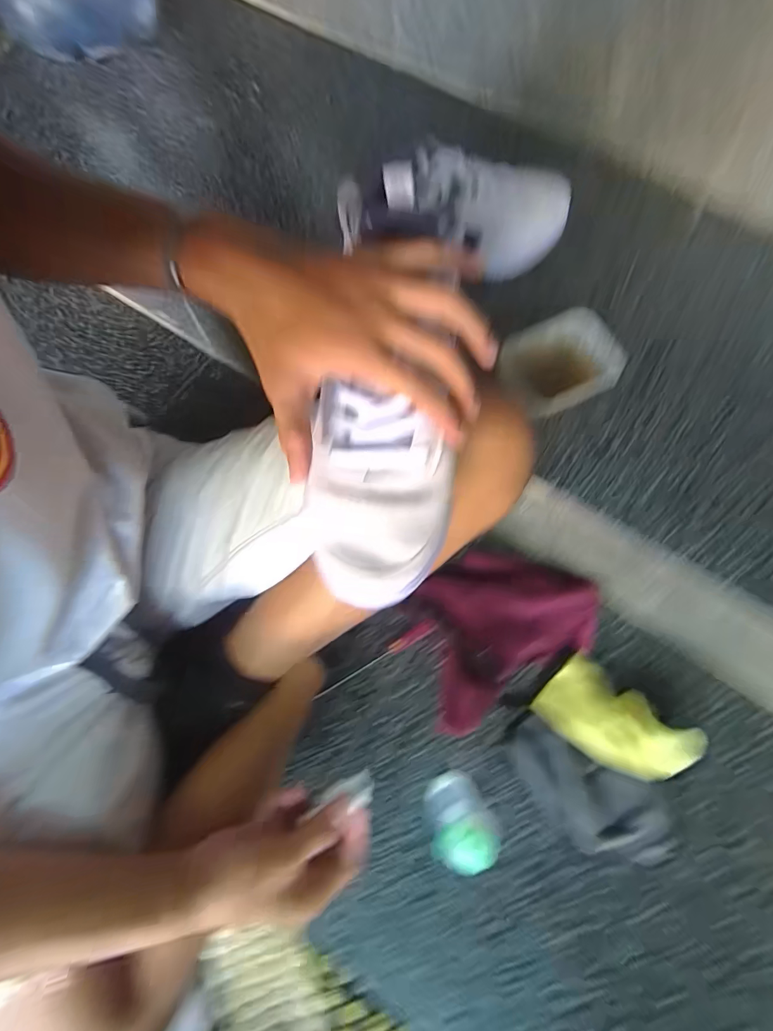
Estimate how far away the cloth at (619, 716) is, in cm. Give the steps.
Edges: (547, 681), (686, 770)
Real size ≈ 19.1 cm
Size in pixels = √((686 - 547)² + (770 - 681)²) = 165 px
Focal length ≈ 400 px
Depth = focal length × real size / size in pixels = 400 × 19.1 / 165 = 46.3 cm
